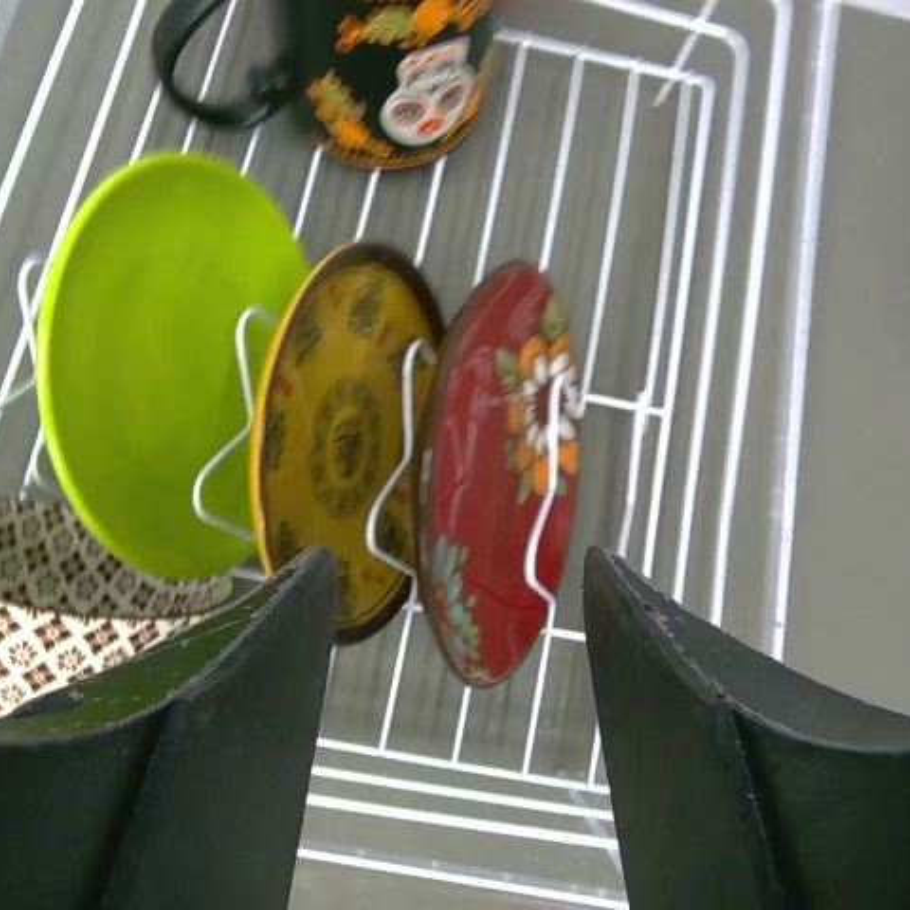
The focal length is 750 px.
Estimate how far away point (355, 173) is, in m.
0.38
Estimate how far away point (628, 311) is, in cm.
38.8
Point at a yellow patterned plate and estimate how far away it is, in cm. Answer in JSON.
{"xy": [336, 427], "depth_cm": 27.1}
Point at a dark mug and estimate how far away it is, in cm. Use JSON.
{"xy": [382, 78], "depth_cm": 30.6}
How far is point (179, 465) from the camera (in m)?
0.26
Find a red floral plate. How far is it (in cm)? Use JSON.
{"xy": [505, 455], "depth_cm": 27.9}
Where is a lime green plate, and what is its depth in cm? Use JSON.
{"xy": [156, 361], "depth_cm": 24.7}
